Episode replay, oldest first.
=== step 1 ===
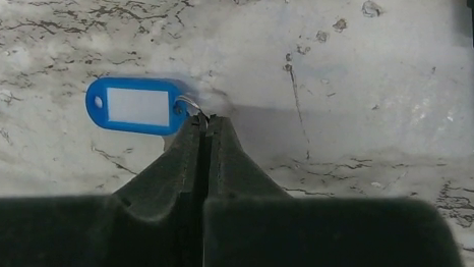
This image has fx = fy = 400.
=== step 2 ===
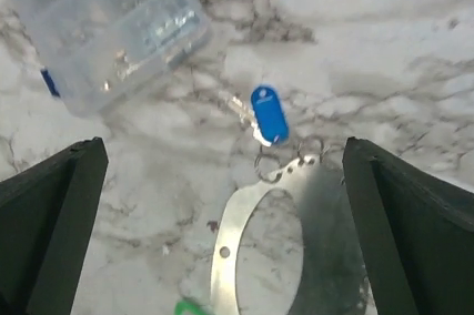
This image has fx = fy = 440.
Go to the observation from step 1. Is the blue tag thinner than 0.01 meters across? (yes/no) No
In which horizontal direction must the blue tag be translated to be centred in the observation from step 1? Right
